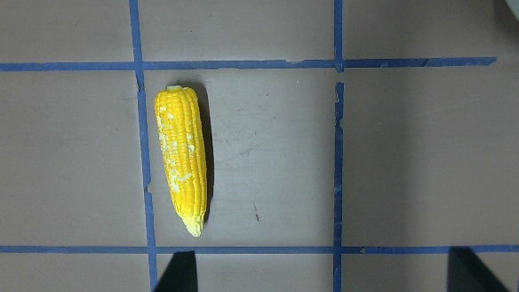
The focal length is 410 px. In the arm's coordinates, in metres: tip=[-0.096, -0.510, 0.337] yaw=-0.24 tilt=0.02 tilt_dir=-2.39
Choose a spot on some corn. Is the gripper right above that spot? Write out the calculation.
Corn: at (179, 120)
Going straight down, the gripper lands at: (302, 121)
Gap right in the image: about -0.136 m
Gap up in the image: about 0.011 m
Image right, in the arm's axes = (cos(yaw), sin(yaw)) = (cos(-0.24), sin(-0.24)) = (0.971, -0.238)
Image up, in the arm's axes = (-sin(yaw), cos(yaw)) = (0.238, 0.971)
Move = gap right * image right + gap up * image up = -0.136 * (0.971, -0.238) + 0.011 * (0.238, 0.971) = (-0.129, 0.043) m
New position = tip + move = (-0.096, -0.510) + (-0.129, 0.043) = (-0.225, -0.467) m
Distance to move = sqrt((-0.129)^2 + 0.043^2) = 0.136 m
Lined up (within 0.02 m)? 0.136 >= 0.02, so no
